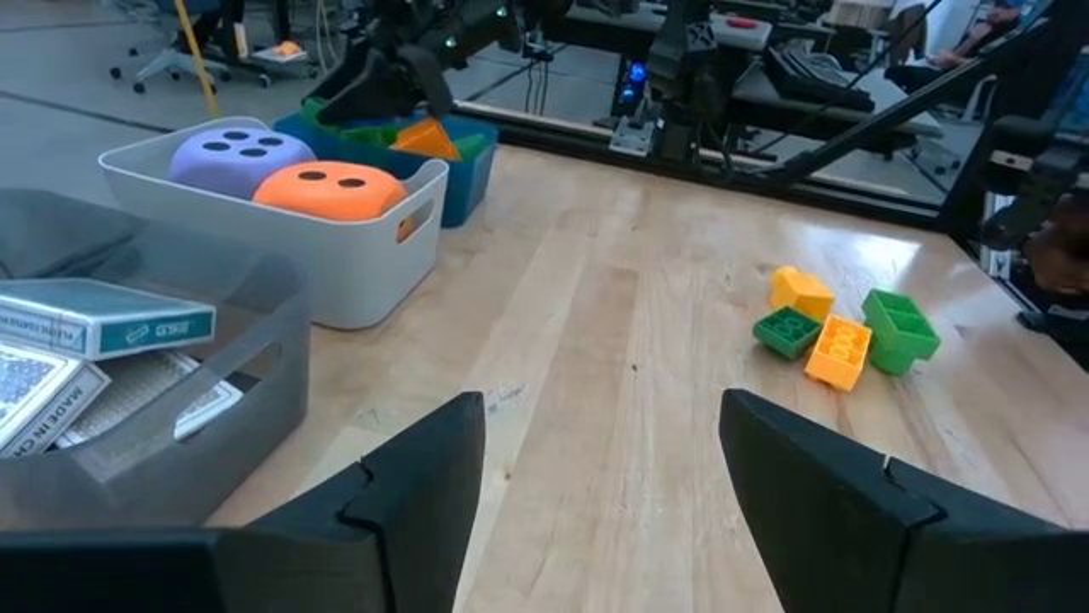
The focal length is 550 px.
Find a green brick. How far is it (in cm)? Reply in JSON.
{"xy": [785, 331], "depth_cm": 41.0}
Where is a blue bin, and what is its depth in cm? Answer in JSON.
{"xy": [470, 172], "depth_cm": 49.2}
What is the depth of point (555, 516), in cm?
27.7
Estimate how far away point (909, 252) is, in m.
0.613
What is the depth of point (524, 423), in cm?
32.6
